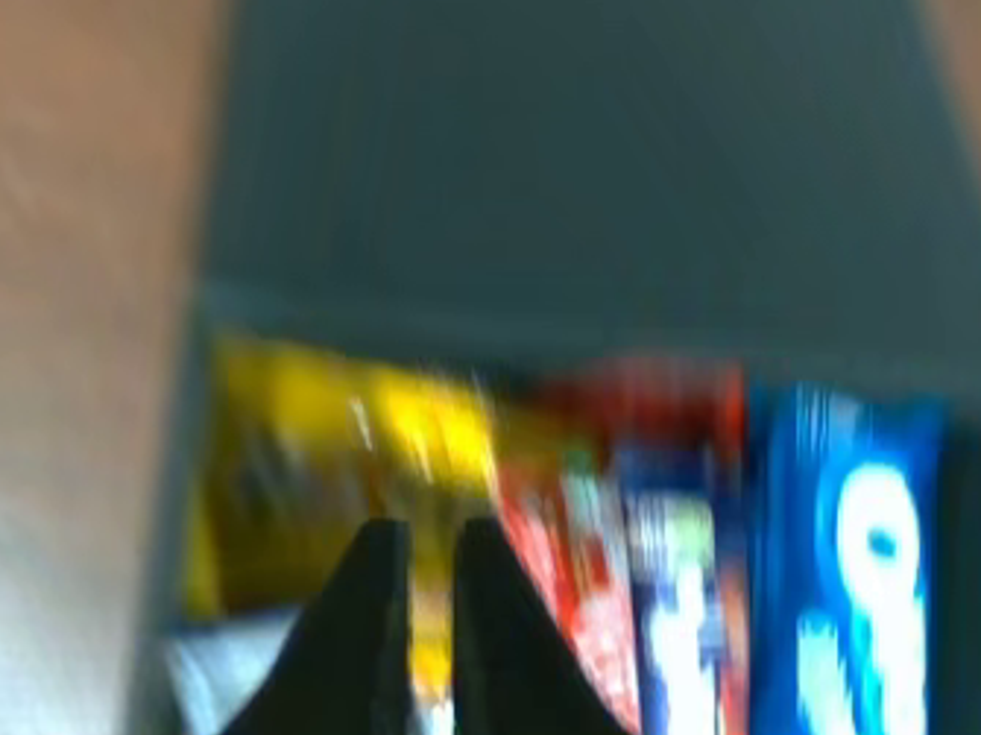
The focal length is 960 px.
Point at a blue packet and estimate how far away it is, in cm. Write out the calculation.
Pixel: (847, 452)
Edges: (755, 569), (930, 577)
Span in the image = √((930 − 755)² + (577 − 569)²) = 175 px
Actual span ≈ 4.0 cm
Depth = focal length × actual span / span in the image = 960 × 4.0 / 175 = 21.9 cm
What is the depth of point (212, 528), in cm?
22.0
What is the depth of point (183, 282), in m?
0.25
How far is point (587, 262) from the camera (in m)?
0.20
